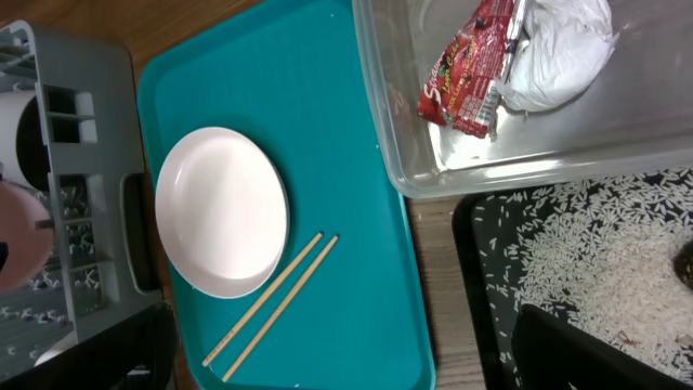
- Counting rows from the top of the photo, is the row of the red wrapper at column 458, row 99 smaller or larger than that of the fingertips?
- smaller
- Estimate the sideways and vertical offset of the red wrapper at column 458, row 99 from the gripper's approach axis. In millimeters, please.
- right by 88 mm / up by 25 mm
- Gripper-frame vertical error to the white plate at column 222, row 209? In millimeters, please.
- down by 113 mm
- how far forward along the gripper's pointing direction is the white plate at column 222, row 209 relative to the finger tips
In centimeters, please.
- 28.7 cm
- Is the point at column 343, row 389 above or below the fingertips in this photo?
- below
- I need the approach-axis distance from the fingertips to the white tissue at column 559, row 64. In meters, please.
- 0.169 m
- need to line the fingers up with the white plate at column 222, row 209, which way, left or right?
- left
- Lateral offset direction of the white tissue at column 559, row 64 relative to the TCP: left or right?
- right
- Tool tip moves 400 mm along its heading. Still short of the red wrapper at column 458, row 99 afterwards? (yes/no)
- no
